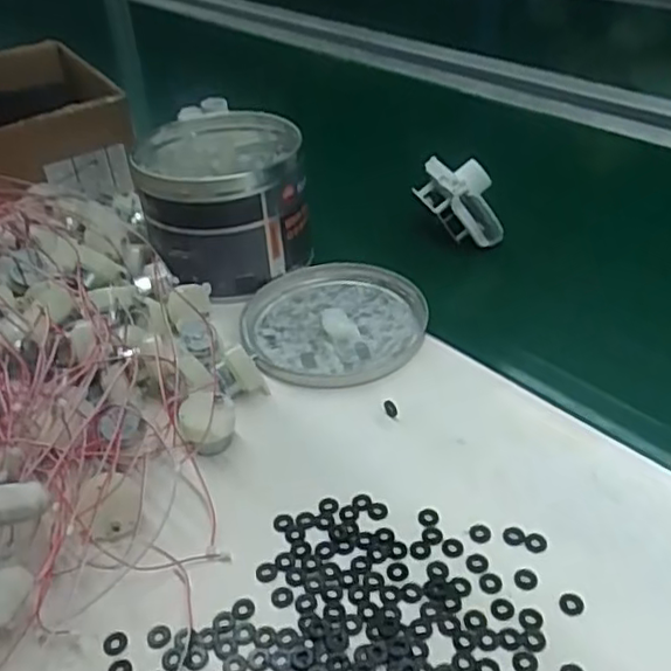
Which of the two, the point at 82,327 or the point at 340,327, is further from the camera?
the point at 340,327

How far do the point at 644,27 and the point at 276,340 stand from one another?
117.6cm

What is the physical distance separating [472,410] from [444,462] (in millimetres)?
45

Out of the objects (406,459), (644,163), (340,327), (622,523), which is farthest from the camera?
(644,163)

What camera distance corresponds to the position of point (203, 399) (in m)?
0.425

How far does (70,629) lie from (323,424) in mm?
175

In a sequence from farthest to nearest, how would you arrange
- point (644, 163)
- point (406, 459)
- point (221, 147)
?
point (644, 163) → point (221, 147) → point (406, 459)

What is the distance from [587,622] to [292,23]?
1.082 m

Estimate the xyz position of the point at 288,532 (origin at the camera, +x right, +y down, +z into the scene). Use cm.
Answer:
(-2.5, 10.2, 37.9)

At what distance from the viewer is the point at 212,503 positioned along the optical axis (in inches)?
15.57

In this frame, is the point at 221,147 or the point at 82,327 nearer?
the point at 82,327

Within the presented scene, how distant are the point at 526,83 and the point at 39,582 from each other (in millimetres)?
831

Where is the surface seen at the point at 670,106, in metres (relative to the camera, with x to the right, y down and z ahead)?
(0.385, -0.262, 0.833)

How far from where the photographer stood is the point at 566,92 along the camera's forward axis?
0.913m

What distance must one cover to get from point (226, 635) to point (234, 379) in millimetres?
162

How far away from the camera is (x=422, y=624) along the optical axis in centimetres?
33.4

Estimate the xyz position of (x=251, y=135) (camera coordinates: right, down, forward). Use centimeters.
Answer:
(-6.8, -16.3, 58.8)

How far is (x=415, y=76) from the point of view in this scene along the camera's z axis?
1.016 meters

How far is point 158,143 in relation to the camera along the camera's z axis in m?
0.570

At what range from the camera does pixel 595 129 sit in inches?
31.01

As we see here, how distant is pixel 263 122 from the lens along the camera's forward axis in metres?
0.580

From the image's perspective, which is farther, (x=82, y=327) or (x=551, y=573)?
(x=82, y=327)

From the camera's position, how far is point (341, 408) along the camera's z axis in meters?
0.449
